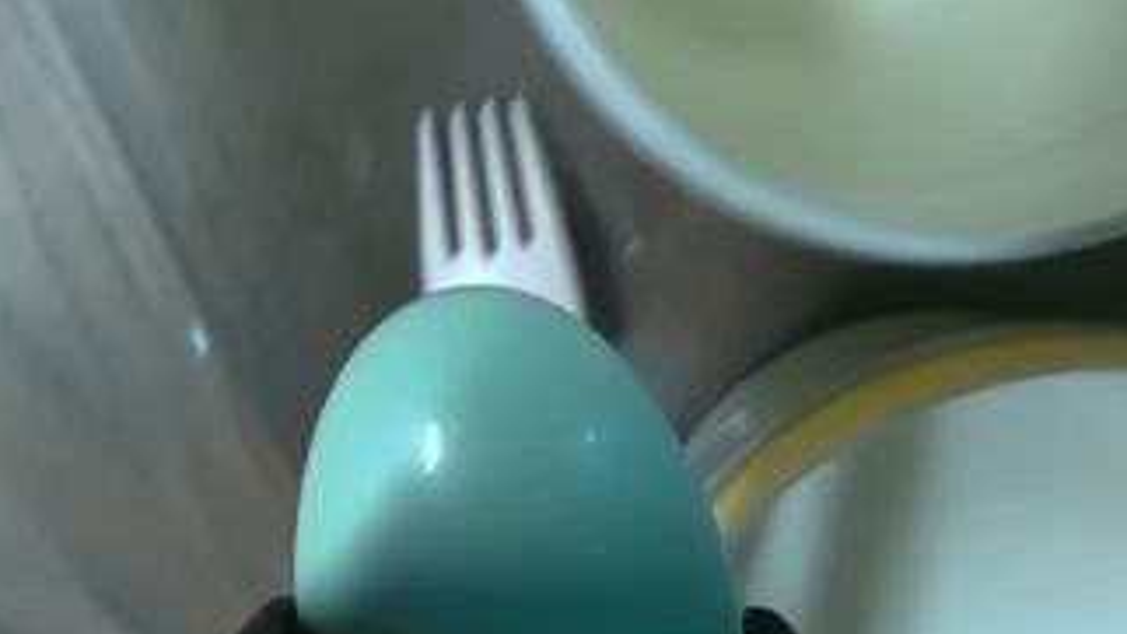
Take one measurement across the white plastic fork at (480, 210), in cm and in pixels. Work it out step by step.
True span ≈ 2.4 cm
Endpoints: (422, 213), (559, 208)
Apparent span = √((559 - 422)² + (213 - 208)²) = 137 px
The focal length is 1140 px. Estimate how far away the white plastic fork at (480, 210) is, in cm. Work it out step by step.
Depth = focal length · true span / apparent span = 1140 · 2.4 / 137 = 20.0 cm
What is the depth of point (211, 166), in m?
0.196
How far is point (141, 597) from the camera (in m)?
0.215
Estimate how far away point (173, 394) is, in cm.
20.6
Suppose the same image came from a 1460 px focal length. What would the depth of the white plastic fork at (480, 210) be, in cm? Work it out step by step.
Depth = focal length · true span / apparent span = 1460 · 2.4 / 137 = 25.6 cm
